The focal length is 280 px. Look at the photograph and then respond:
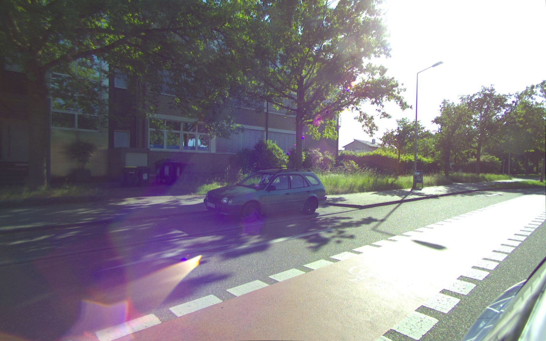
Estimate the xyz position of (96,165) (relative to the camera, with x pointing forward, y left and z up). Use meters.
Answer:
(16.74, 10.25, 0.11)

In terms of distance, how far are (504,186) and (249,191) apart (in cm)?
2583

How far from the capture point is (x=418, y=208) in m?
10.7

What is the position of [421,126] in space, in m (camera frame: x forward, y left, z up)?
(23.61, -12.72, 3.30)

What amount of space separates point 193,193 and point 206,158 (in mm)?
9617

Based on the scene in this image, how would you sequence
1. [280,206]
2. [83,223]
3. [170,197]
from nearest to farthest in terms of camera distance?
[83,223]
[280,206]
[170,197]

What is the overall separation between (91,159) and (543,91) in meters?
42.9

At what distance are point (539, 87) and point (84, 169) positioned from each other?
1683 inches

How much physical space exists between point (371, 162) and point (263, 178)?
2229 cm

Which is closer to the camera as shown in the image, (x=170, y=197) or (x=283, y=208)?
(x=283, y=208)

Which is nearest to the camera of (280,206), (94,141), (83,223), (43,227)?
(43,227)

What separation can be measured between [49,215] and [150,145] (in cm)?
1241

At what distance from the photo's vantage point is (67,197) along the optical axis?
8766mm

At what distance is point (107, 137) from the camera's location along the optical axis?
1736 centimetres

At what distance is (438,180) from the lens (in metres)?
23.9

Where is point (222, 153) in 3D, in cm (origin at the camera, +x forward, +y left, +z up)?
(2248, 371, 109)

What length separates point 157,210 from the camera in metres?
8.40

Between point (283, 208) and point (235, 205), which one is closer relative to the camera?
point (235, 205)

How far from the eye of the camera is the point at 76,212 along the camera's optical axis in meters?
7.52

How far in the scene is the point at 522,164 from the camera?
7162 cm

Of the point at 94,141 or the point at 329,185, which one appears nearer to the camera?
the point at 329,185

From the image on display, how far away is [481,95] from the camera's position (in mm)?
38499

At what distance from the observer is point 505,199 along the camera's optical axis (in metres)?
14.1
